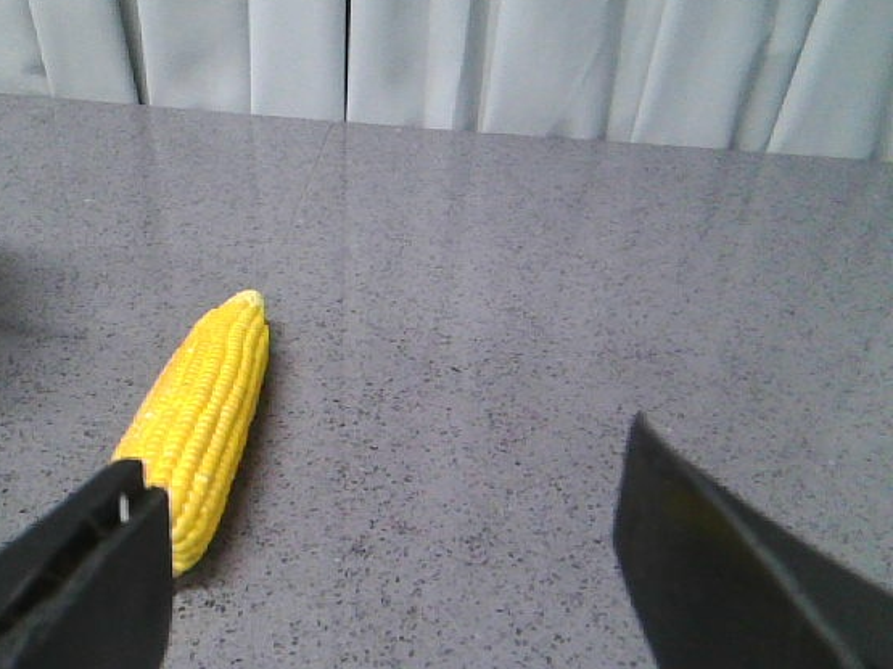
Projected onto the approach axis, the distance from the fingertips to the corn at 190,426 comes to 19.4 centimetres.
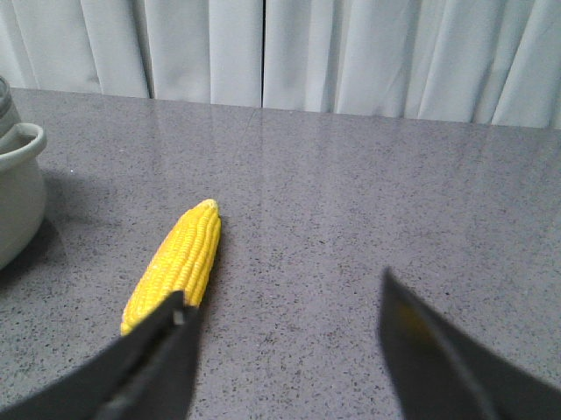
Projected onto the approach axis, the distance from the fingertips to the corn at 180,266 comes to 20.3 centimetres.
